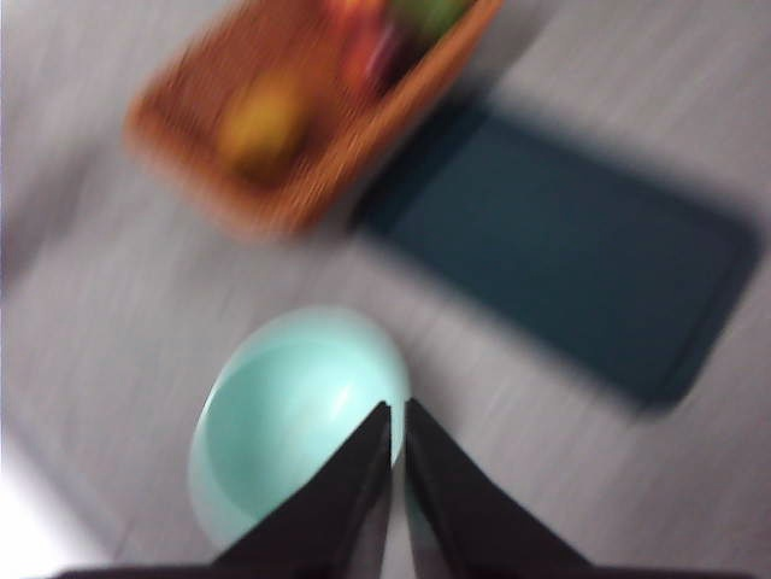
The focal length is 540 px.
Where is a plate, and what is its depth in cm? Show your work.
Pixel: (566, 253)
Edge pixels: (412, 138), (720, 332)
Span in pixels = sqrt((720 - 412)^2 + (332 - 138)^2) = 364 px
True span ≈ 27.1 cm
Distance = focal length * true span / span in pixels = 540 * 27.1 / 364 = 40.2 cm
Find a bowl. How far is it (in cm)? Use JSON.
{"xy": [294, 410], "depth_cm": 36.6}
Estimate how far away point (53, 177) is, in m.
0.508
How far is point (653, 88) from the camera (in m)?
0.454
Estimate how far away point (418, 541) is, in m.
0.103
